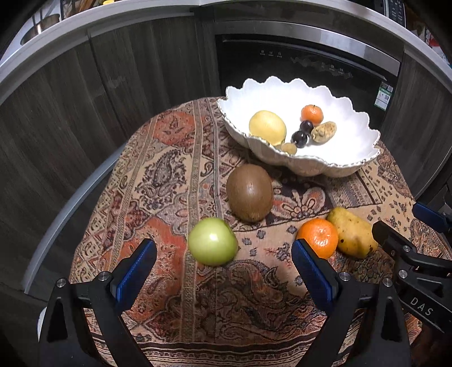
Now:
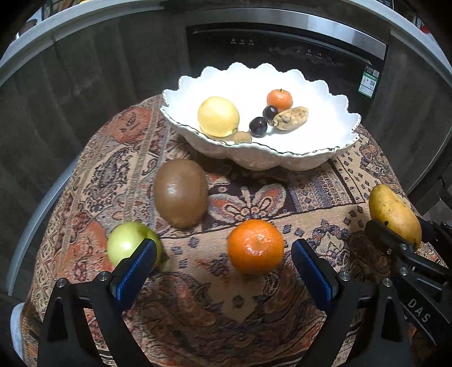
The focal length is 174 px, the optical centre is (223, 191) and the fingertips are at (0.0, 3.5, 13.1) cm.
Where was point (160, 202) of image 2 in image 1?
[240, 201]
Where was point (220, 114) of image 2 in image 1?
[272, 127]
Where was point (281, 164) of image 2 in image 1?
[324, 172]
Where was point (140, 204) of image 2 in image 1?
[205, 203]
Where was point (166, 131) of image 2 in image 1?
[215, 136]
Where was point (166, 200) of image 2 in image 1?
[247, 199]
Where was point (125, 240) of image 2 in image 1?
[212, 234]
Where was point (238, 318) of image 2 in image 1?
[299, 293]
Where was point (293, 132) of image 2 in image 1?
[326, 144]
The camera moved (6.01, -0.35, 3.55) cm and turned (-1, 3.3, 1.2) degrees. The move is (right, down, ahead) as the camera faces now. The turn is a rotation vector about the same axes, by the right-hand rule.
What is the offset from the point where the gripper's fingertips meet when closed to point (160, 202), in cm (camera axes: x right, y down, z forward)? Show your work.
Same point in image 1: (240, 201)
Lens distortion: small
Corrected for the turn = (240, 201) rotated by (1, -3.3, -1.2) degrees = (230, 198)
Parallax in x = 230 - 160 = 70 px
Pixels from centre = 230 - 223 = 7 px
Depth = (focal length · move right - pixels from centre · move ahead) / parallax = (174 · 6.01 - 7 · 3.55) / 70 = (1045.74 - 24.85) / 70 = 1020.89 / 70 = 14.6 cm
Right of the camera ≈ -5.6 cm
Down from the camera ≈ 1.0 cm
Offset = (right, down, depth) - fingertips = (-5.6, 1.0, 14.6) - (0.0, 3.5, 13.1) = (-5.6, -2.5, 1.5) cm
Between the fingers? no
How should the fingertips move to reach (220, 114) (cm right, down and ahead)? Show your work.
Same point in image 1: (272, 127)
Lens distortion: too large to triangulate
Depth ≈ 20.2 cm
Right of the camera ≈ -0.4 cm
Down from the camera ≈ -9.6 cm
Offset = (right, down, depth) - fingertips = (-0.4, -9.6, 20.2) - (0.0, 3.5, 13.1) = (-0.4, -13.1, 7.1) cm
Between the fingers? no
